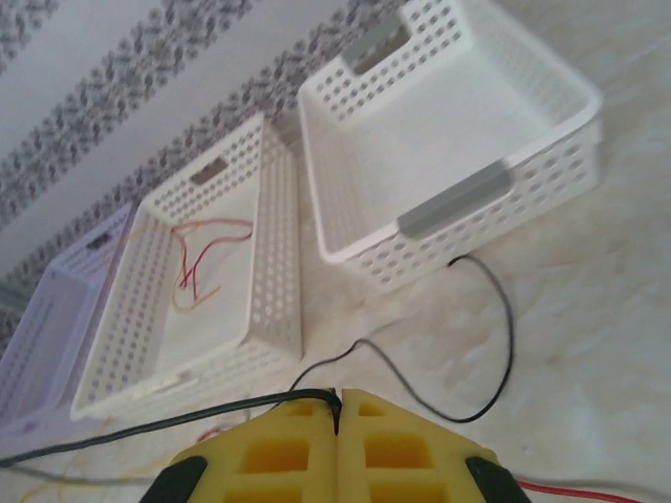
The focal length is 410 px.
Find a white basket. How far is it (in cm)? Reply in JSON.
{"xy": [446, 136], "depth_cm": 42.4}
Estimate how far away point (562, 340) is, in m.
0.265
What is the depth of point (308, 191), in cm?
52.7
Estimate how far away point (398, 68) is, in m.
0.490
